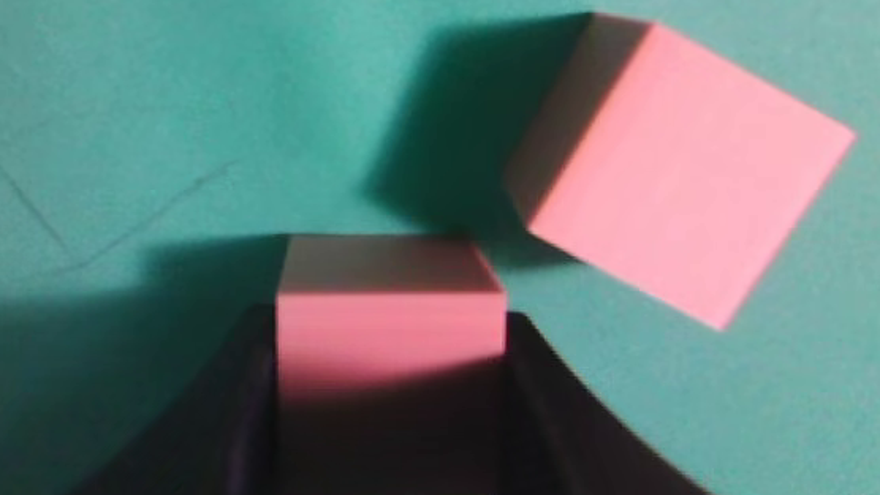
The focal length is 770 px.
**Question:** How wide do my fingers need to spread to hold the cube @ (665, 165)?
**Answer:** About 39mm across.

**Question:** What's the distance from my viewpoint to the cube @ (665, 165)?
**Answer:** 97mm from the camera.

